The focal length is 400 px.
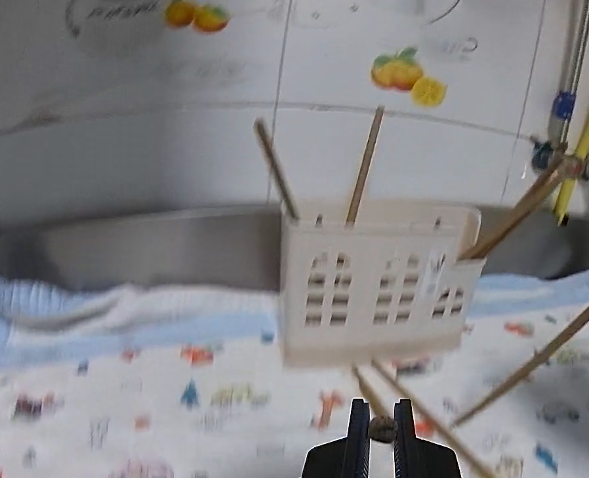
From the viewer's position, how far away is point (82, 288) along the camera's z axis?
41.2cm

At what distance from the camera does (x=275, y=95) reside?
16.18 inches

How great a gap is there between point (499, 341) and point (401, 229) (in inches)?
8.28

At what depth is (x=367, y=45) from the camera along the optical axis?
16.01 inches

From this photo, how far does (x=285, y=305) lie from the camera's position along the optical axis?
0.351 meters

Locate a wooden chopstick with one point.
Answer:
(382, 425)

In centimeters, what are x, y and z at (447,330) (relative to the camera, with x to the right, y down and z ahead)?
(15.5, 9.2, 38.2)

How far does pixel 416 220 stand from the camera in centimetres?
39.1

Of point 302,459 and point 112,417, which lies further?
point 112,417

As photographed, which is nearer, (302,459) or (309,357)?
(302,459)

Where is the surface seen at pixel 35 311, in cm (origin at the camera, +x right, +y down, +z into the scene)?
(-27.7, 5.9, 35.9)

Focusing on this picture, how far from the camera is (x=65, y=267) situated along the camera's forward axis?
399mm

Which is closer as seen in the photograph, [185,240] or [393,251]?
[393,251]

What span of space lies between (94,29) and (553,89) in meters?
0.579

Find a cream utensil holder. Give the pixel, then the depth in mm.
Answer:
[380, 286], 343 mm

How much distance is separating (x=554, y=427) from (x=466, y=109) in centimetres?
38.3

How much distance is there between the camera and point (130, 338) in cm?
39.3

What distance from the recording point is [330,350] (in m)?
0.364

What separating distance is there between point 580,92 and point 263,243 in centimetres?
50.6
